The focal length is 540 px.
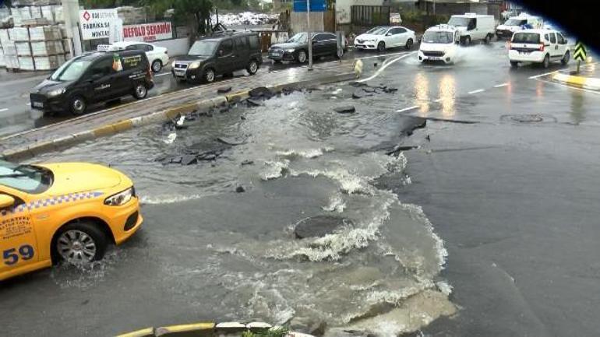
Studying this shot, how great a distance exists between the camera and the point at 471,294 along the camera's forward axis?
20.5 ft

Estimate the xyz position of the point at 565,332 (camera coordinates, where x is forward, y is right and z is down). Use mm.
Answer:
(5465, 2672, 1656)

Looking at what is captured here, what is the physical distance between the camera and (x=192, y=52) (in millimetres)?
23359

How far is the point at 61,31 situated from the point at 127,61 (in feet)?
39.4

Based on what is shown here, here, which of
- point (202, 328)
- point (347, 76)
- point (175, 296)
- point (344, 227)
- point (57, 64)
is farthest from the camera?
point (57, 64)

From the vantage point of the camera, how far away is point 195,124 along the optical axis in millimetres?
15430

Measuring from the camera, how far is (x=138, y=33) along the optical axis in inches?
1247

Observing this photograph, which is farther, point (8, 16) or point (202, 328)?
point (8, 16)

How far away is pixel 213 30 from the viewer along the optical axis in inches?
1491

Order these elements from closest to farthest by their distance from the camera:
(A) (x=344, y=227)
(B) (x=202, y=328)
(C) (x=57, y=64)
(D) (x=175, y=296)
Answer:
(B) (x=202, y=328) < (D) (x=175, y=296) < (A) (x=344, y=227) < (C) (x=57, y=64)

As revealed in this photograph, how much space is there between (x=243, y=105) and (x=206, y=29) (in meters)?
20.9

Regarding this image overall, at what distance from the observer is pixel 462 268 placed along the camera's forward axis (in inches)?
271

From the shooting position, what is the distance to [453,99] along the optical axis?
18.2 m

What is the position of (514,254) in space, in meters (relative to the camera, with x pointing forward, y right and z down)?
(7.20, 2.85, 1.15)

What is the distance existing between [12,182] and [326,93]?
45.4 ft

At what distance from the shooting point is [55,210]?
6.67m

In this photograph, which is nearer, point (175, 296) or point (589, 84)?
point (175, 296)

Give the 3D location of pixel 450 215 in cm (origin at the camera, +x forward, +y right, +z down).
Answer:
(867, 241, 75)

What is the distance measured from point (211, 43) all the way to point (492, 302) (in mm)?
19209

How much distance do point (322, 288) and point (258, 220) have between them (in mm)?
2499

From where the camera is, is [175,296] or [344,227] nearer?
[175,296]

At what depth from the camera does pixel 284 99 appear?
61.6 ft

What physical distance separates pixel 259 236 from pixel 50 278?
2.85 meters
